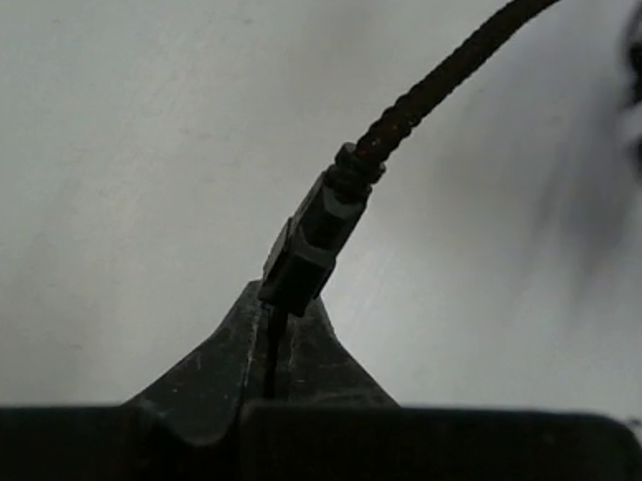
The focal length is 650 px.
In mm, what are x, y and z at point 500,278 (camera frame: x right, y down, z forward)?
(98, 21, 355)

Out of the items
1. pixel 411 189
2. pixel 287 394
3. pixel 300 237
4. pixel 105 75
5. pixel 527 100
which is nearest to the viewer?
pixel 287 394

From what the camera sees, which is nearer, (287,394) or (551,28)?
(287,394)

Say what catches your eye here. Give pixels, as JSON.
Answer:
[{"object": "braided cable", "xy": [470, 57]}]

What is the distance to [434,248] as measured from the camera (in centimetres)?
34.7

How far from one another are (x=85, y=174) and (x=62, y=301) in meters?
0.061

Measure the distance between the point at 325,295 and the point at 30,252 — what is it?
0.466ft

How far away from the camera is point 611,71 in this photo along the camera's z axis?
38.5 cm

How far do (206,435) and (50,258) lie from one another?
10.28 inches

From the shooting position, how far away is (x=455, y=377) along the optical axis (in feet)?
1.129

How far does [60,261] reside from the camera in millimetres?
300

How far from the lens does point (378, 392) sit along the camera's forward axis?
8.8 cm

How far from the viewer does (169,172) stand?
12.44 inches

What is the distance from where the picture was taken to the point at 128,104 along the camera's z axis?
1.028 ft

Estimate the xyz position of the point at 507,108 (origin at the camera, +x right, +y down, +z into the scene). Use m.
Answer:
(0.105, -0.074, 0.365)

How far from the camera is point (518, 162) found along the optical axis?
0.364 metres

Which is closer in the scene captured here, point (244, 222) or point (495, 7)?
point (244, 222)

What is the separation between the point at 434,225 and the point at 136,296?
157 mm
